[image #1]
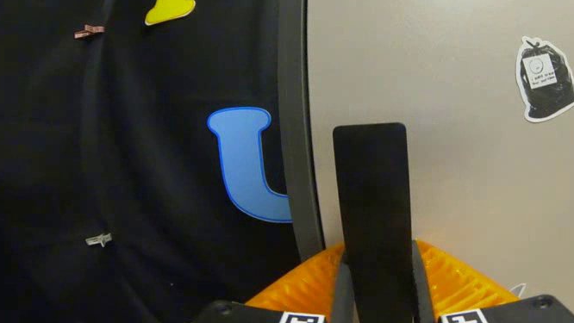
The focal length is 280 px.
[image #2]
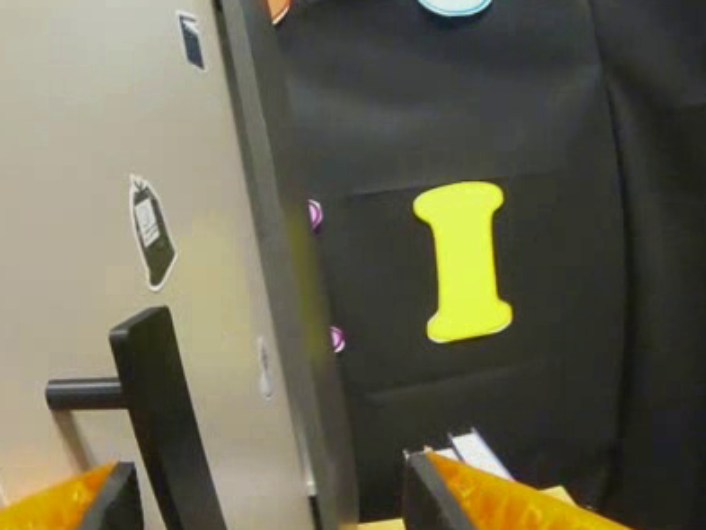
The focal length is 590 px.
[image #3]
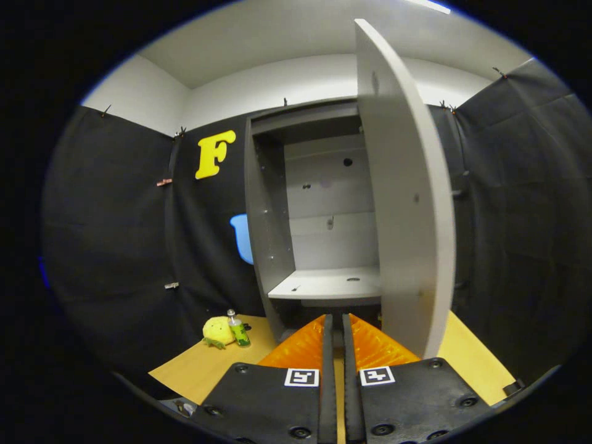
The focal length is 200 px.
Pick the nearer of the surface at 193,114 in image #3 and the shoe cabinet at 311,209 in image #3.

the shoe cabinet at 311,209 in image #3

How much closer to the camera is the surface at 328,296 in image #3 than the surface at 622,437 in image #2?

56.6cm

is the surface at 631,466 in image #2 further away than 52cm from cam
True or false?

true

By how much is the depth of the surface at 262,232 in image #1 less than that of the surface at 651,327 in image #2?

32.9cm

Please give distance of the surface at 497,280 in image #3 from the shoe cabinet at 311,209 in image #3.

approx. 101.3cm

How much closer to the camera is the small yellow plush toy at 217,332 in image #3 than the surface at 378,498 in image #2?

41.9cm

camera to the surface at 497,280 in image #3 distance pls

approx. 57.9cm

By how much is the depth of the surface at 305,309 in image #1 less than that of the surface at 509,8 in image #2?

85.9cm

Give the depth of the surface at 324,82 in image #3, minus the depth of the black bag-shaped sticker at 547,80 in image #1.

85.5cm

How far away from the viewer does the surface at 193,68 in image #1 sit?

approx. 61.9cm

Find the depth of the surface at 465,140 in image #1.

approx. 11.4cm

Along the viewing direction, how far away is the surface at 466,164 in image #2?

approx. 98.8cm

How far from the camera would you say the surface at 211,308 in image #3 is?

approx. 97.4cm

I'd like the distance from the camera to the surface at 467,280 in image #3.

approx. 78.0cm

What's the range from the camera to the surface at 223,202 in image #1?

approx. 64.9cm

